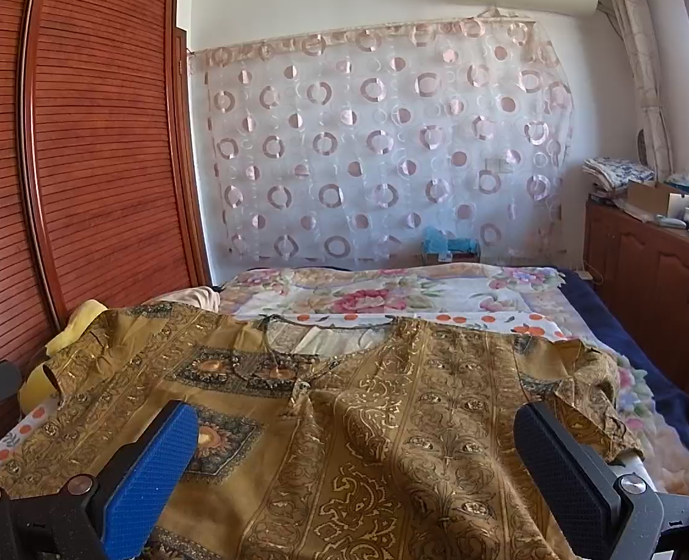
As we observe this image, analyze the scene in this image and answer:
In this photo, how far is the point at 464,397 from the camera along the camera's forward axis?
0.346 meters

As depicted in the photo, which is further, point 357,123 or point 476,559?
point 357,123

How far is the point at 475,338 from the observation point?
45.3 cm

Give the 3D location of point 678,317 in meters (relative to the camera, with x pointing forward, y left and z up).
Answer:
(1.041, -1.285, -0.125)

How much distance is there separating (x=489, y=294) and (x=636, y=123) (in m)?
1.672

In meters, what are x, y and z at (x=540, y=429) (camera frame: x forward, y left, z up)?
(0.091, -0.055, -0.042)

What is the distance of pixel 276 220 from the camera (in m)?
2.272

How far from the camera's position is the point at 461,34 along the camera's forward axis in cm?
175.6

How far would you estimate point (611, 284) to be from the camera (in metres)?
1.616

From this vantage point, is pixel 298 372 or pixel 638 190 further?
pixel 638 190

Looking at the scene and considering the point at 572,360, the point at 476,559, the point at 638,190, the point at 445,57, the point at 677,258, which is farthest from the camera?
the point at 445,57

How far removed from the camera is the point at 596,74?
1.639 metres

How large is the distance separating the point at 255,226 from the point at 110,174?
4.382 feet

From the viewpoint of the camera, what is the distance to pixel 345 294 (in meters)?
1.345

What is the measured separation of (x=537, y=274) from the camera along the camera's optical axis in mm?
1398

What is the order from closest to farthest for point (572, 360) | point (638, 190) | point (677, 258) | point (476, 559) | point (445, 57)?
point (476, 559), point (572, 360), point (677, 258), point (638, 190), point (445, 57)

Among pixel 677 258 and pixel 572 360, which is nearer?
pixel 572 360

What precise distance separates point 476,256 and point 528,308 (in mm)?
899

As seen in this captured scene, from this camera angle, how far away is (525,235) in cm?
199.9

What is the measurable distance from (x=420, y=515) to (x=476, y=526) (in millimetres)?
41

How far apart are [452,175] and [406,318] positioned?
1.729 metres

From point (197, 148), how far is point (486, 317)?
2009 millimetres

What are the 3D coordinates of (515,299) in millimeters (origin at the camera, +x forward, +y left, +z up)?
(1191, -576, -62)
